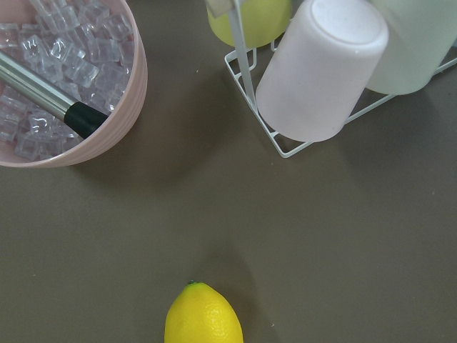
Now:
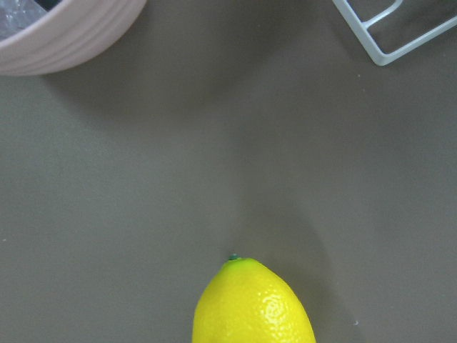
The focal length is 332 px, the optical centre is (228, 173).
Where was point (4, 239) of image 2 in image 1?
[34, 275]
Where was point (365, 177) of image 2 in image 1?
[277, 228]
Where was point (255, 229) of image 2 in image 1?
[208, 263]
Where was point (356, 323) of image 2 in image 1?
[273, 325]
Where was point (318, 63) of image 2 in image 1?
[247, 155]
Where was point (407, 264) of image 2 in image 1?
[303, 284]
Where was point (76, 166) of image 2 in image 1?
[87, 222]
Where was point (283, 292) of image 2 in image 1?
[220, 302]
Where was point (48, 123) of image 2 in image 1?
[68, 193]
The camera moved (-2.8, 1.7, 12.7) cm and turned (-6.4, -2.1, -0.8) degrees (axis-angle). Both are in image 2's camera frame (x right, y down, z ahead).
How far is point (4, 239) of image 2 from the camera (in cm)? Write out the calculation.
Match in image 1: (34, 275)
Lens distortion: small
Without the rotation = (34, 275) rotated by (6.4, 2.1, 0.8) degrees = (54, 232)
Parallax in x = 54 − 4 = 50 px
Pixels from centre = 54 − 228 = -174 px
Depth = (focal length × move right − pixels from centre × move ahead) / parallax = (332 × (-2.8) − (-174) × 12.7) / 50 = (-929.6 − (-2209.8)) / 50 = 1280.2 / 50 = 25.6 cm
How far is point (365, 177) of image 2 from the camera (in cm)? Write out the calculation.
Match in image 1: (277, 228)
Lens distortion: small
Without the rotation = (277, 228) rotated by (6.4, 2.1, 0.8) degrees = (288, 191)
Parallax in x = 288 − 365 = -77 px
Pixels from centre = 288 − 228 = 60 px
Depth = (focal length × move right − pixels from centre × move ahead) / parallax = (332 × (-2.8) − 60 × 12.7) / (-77) = (-929.6 − 762) / (-77) = -1691.6 / (-77) = 22.0 cm
